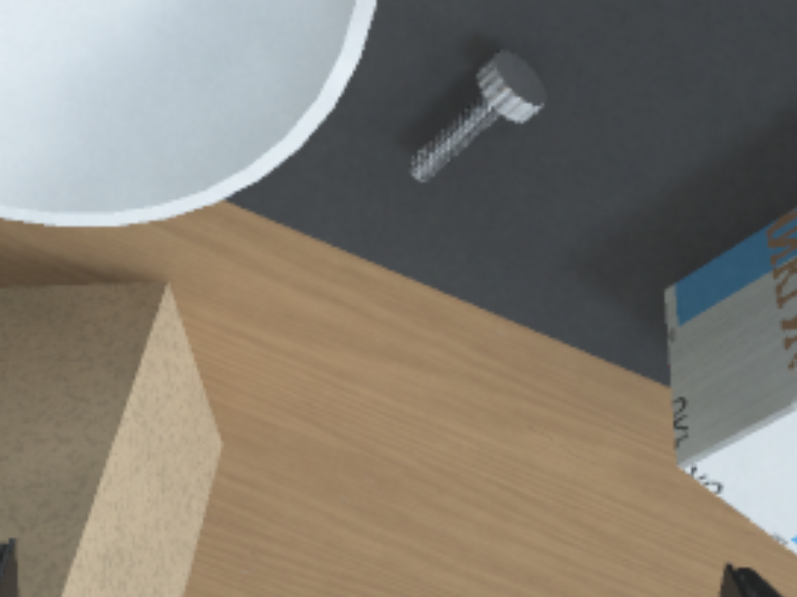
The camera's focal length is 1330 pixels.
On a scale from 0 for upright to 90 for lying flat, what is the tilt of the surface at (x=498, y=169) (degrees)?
90

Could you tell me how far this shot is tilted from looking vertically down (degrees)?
43

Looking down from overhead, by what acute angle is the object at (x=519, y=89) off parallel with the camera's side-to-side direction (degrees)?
51

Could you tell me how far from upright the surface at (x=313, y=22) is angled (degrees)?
44

